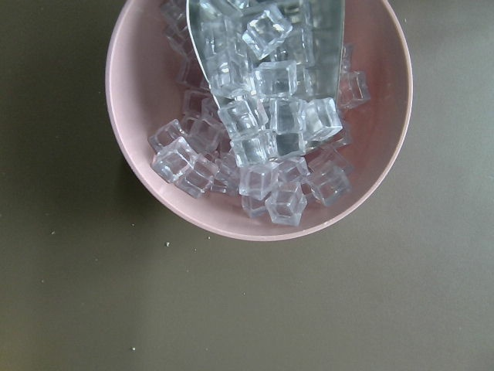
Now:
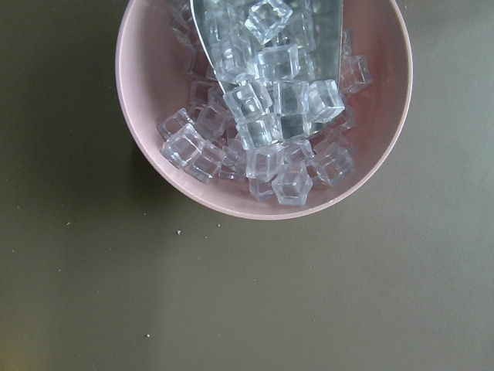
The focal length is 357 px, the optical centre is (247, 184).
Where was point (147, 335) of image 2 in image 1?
[133, 349]
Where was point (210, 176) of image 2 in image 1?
[201, 191]
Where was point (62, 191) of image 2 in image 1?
[46, 199]
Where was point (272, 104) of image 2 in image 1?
[268, 121]
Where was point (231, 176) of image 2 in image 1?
[224, 190]
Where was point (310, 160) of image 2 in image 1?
[305, 178]
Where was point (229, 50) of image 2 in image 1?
[225, 64]
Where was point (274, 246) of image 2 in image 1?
[265, 260]
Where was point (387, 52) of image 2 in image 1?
[387, 69]
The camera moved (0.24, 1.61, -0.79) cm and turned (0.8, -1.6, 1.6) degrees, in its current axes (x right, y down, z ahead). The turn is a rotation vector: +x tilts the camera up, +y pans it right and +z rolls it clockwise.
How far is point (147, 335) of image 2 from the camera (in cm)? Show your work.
Same point in image 1: (133, 349)
Lens distortion: small
Without the rotation = (133, 349) rotated by (-0.8, 1.6, -1.6) degrees = (148, 357)
Parallax in y = 357 - 335 = 22 px
Pixels from centre = 357 - 184 = 173 px
Depth = (focal length · move down - pixels from centre · move ahead) / parallax = (357 · 1.61 - 173 · (-0.79)) / 22 = (574.77 - (-136.67)) / 22 = 711.44 / 22 = 32.3 cm
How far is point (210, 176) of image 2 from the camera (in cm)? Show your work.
Same point in image 1: (201, 191)
Lens distortion: small
Without the rotation = (201, 191) rotated by (-0.8, 1.6, -1.6) degrees = (211, 197)
Parallax in y = 197 - 176 = 21 px
Pixels from centre = 197 - 184 = 13 px
Depth = (focal length · move down - pixels from centre · move ahead) / parallax = (357 · 1.61 - 13 · (-0.79)) / 21 = (574.77 - (-10.27)) / 21 = 585.04 / 21 = 27.9 cm
